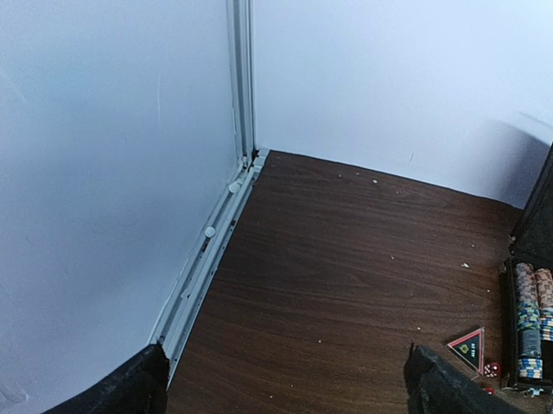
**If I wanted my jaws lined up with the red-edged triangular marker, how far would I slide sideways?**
9.3 in right.

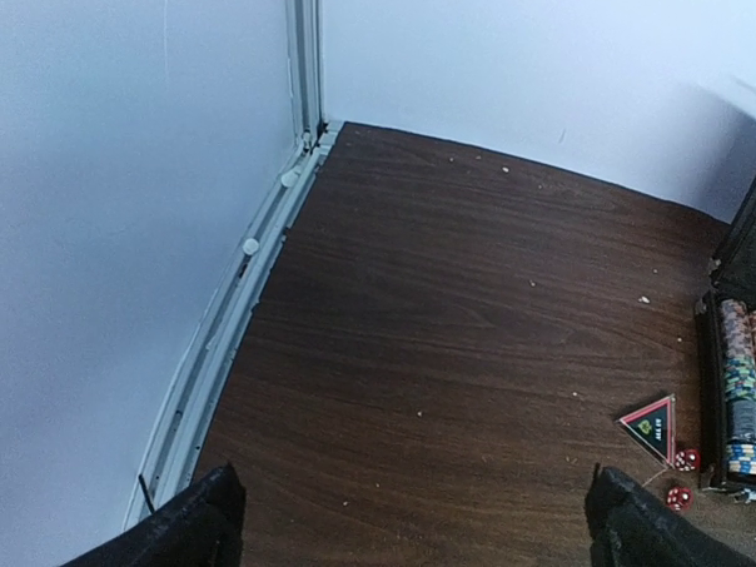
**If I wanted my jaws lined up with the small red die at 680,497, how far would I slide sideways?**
8.7 in right.

